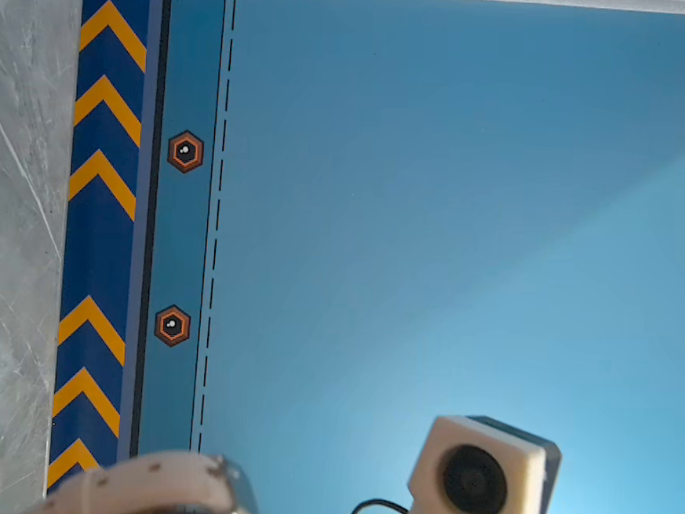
The z-distance from the camera to the point at (231, 109) is 0.628 m.
From where the picture was taken, the point at (209, 271) is about 0.618 m away.
Measured point to point, the point at (46, 5) and the point at (209, 271) are 0.301 m apart.
The distance from the camera to the point at (46, 224) comes out to 0.467 m.
The segment joining the point at (69, 78) and the point at (231, 109) has a length of 0.186 m.
The point at (286, 215) and the point at (46, 224) sit about 0.268 m from each other.
